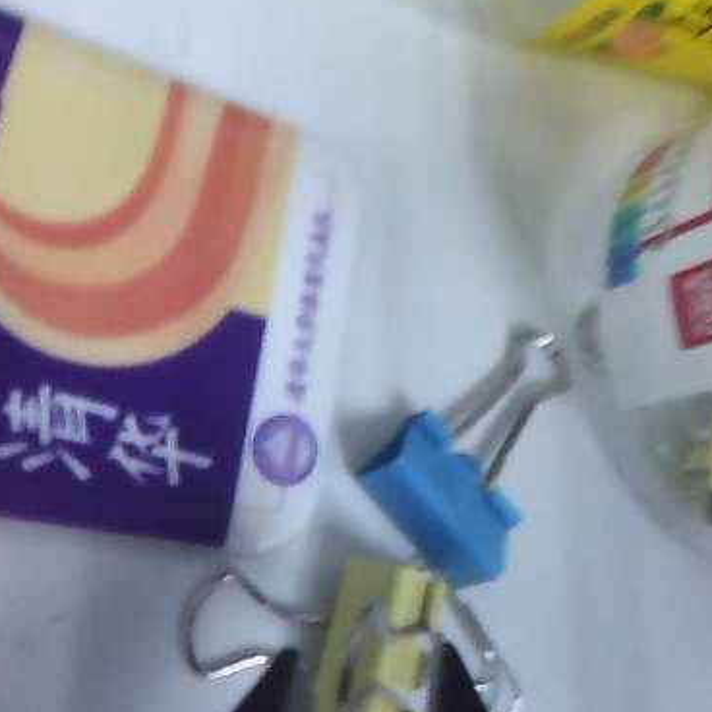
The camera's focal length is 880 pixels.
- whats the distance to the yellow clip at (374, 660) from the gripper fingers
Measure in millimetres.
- Roughly 25 millimetres.
